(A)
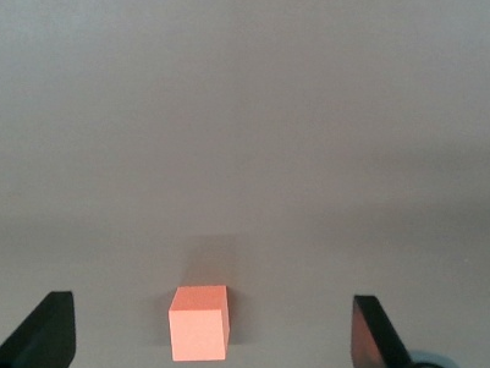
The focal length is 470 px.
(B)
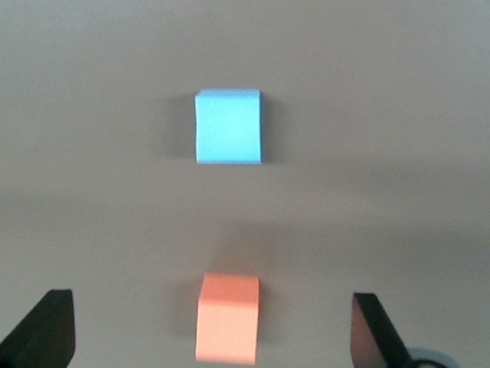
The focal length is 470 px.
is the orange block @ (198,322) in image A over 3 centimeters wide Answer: yes
